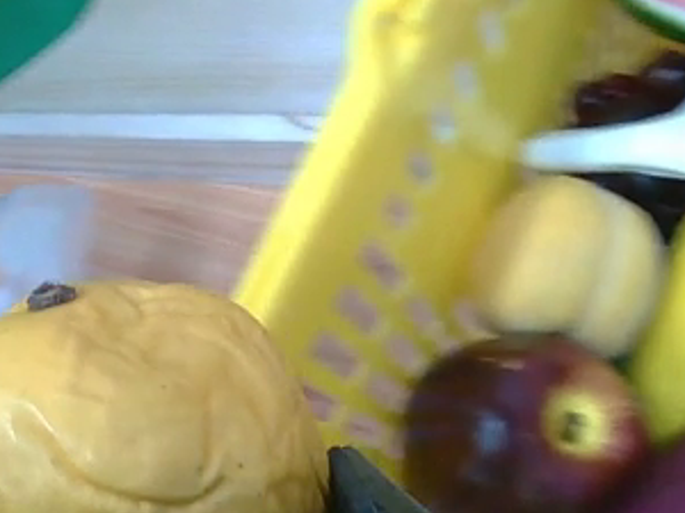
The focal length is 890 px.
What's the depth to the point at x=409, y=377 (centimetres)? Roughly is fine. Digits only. 32
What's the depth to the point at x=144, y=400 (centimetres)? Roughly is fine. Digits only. 11
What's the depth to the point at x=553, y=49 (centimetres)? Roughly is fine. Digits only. 34
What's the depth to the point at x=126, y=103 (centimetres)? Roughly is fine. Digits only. 56
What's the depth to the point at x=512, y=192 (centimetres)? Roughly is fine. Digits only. 35
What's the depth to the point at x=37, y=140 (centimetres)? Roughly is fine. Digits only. 51
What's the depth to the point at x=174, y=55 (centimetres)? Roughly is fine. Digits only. 56
